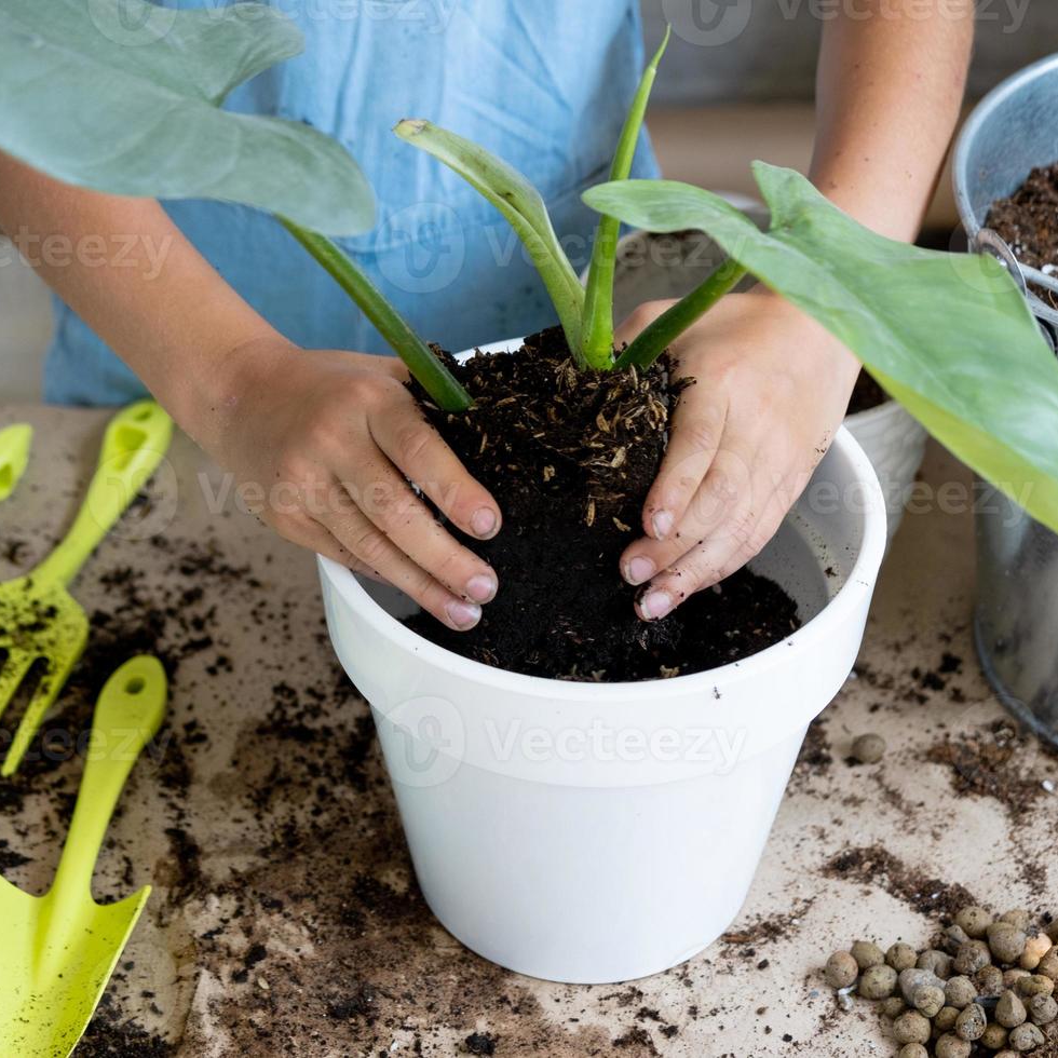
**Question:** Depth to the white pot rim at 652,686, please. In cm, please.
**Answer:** 68.3 centimeters

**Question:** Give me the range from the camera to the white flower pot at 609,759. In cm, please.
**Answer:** 70.0 centimeters

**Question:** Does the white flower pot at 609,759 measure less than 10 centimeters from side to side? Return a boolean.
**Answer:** False

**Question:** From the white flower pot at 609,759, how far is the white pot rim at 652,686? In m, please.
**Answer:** 0.033 meters

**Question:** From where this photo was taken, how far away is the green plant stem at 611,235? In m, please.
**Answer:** 0.663 meters

